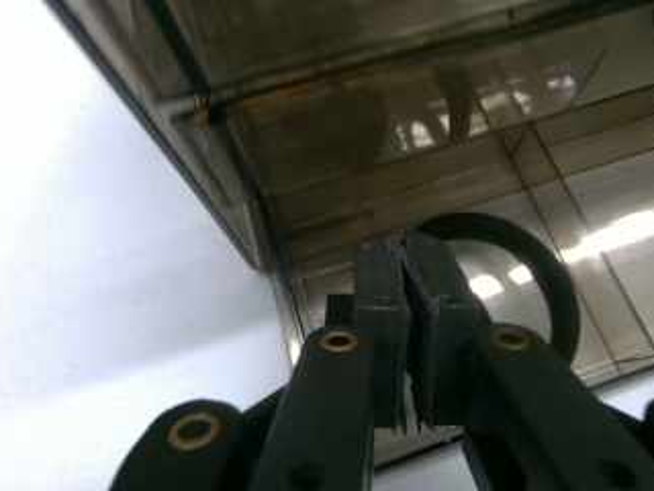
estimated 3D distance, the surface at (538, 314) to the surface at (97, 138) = 0.149m
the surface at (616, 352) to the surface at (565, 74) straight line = 0.075m
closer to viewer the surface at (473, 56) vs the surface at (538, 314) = the surface at (473, 56)
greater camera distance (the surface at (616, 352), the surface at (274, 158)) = the surface at (616, 352)
